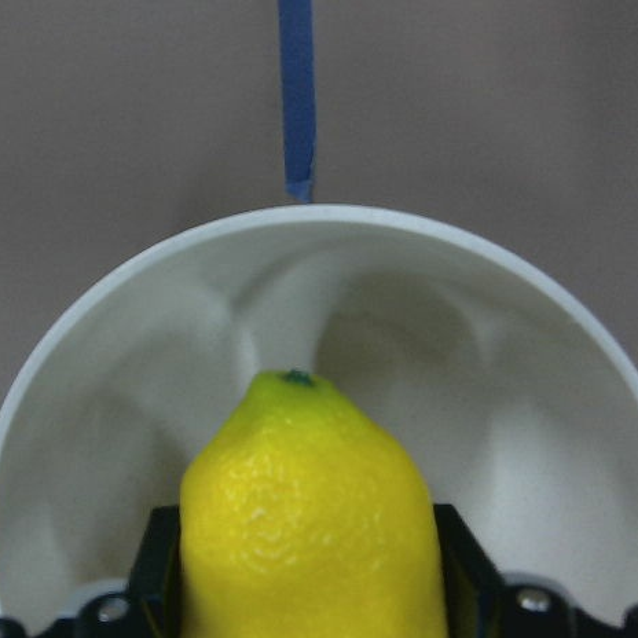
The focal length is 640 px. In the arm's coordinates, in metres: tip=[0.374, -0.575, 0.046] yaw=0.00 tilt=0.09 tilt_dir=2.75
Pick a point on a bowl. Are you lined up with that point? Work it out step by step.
Bowl: at (528, 421)
Spot straight below the gripper: (301, 538)
Error right in the picture ≈ 0.064 m
Error up in the picture ≈ 0.022 m
Picture right, in the arm's axes = (cos(yaw), sin(yaw)) = (cos(0.00), sin(0.00)) = (1.000, 0.000)
Picture up, in the arm's axes = (-sin(yaw), cos(yaw)) = (0.000, 1.000)
Move = error right × picture right + error up × picture up = 0.064 × (1.000, 0.000) + 0.022 × (0.000, 1.000) = (0.064, 0.022) m
Target = tip + move = (0.374, -0.575) + (0.064, 0.022) = (0.438, -0.553) m
Distance to move = √(0.064² + 0.022²) = 0.068 m
Lined up (within 0.02 m)? 0.068 ≥ 0.02, so no
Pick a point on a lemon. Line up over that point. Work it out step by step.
Lemon: at (311, 534)
Spot straight below the gripper: (301, 538)
Error right in the picture ≈ 0.002 m
Error up in the picture ≈ 0.016 m
Picture right, in the arm's axes = (cos(yaw), sin(yaw)) = (cos(0.00), sin(0.00)) = (1.000, 0.000)
Picture up, in the arm's axes = (-sin(yaw), cos(yaw)) = (0.000, 1.000)
Move = error right × picture right + error up × picture up = 0.002 × (1.000, 0.000) + 0.016 × (0.000, 1.000) = (0.002, 0.016) m
Target = tip + move = (0.374, -0.575) + (0.002, 0.016) = (0.376, -0.559) m
Distance to move = √(0.002² + 0.016²) = 0.016 m
Lined up to begin with (within 0.02 m)? 0.016 < 0.02, so yes
